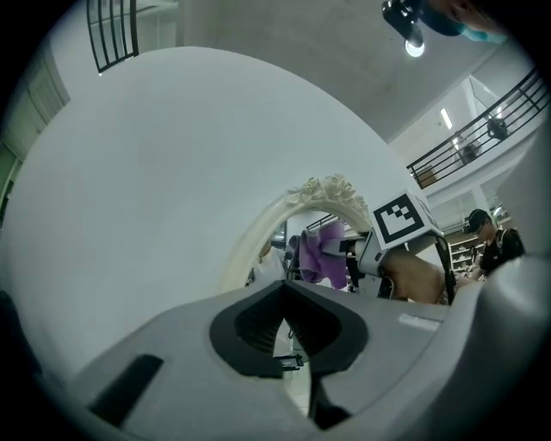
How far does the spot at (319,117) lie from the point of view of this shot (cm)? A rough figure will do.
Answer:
53 cm
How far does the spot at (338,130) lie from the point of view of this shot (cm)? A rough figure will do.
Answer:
54 cm
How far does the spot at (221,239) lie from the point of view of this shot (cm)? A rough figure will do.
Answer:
22 cm
